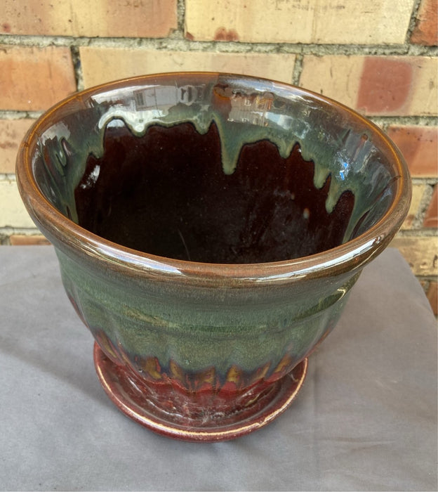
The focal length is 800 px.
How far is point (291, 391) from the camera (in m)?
0.694
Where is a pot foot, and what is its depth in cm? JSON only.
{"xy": [197, 421], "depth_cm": 65.8}
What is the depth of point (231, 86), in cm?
68.1
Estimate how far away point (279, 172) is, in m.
0.704
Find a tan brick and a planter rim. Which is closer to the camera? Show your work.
Tan brick: at (179, 61), depth ≈ 79.1 cm
Planter rim: at (210, 271), depth ≈ 49.8 cm
Depths: 49.8 < 79.1
Closer to the camera: planter rim
